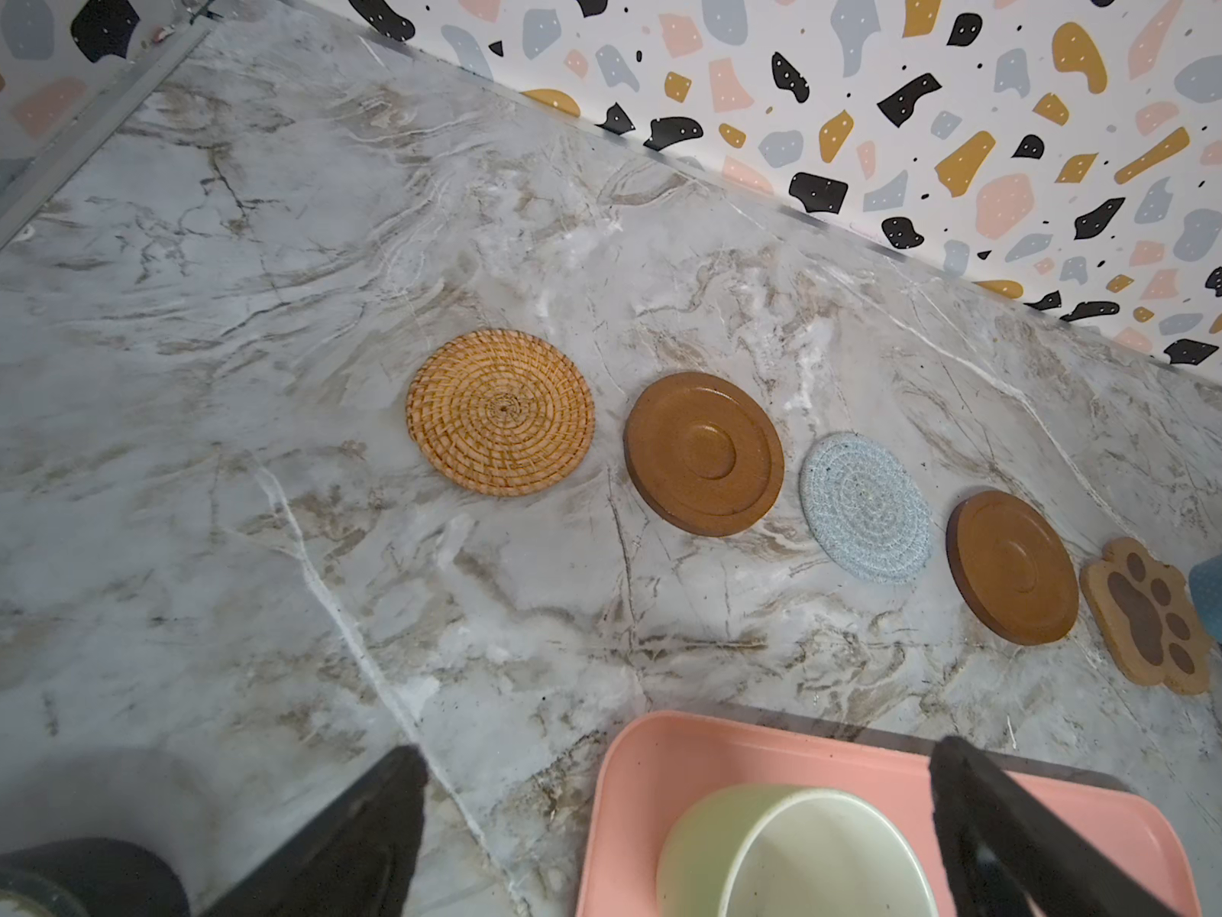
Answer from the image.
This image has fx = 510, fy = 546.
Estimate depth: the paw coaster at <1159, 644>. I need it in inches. Close to 15.8 inches.
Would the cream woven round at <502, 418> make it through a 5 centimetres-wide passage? no
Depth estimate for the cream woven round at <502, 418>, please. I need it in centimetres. Roughly 30.7 centimetres from the viewpoint.
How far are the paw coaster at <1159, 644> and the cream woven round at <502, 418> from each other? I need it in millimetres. I get 514 millimetres.
